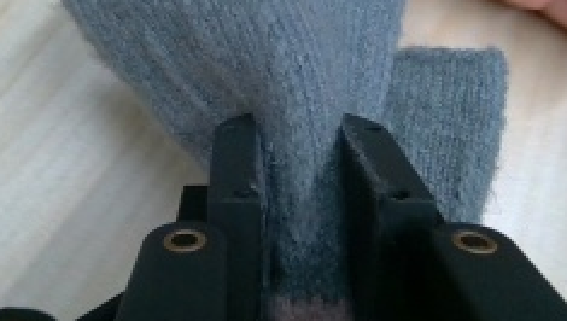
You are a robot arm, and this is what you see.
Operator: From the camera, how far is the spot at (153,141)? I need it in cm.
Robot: 15.0
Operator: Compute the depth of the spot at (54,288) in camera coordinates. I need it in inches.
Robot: 5.2
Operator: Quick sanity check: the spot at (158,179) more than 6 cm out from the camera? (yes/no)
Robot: yes
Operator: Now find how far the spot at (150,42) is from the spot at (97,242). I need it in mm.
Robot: 63
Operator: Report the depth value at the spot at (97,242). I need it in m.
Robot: 0.138
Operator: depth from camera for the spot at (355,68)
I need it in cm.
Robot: 10.8
